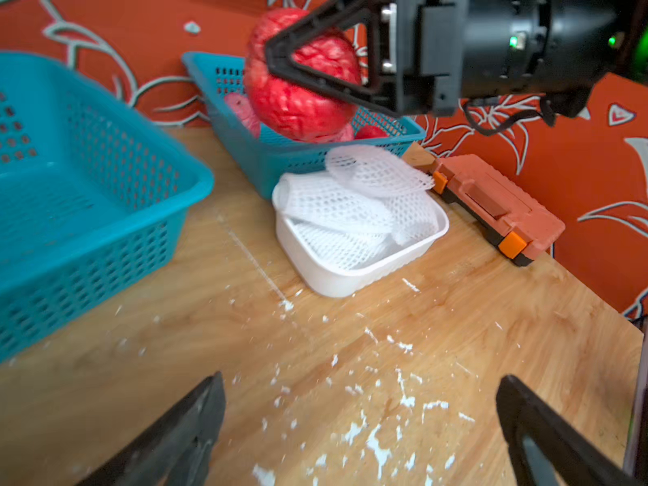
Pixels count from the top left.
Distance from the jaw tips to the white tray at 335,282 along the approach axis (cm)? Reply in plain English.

17.7 cm along the approach axis.

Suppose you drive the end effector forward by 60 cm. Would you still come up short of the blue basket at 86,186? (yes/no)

No.

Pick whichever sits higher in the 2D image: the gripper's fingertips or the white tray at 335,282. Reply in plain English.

In the 2D image, the white tray at 335,282 appears higher than the gripper's fingertips.

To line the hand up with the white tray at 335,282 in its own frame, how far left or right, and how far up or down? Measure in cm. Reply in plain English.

It's 2.9 cm to the left and 8.7 cm down in the gripper's frame.

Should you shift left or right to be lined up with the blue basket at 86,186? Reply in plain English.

For the blue basket at 86,186, it's left.

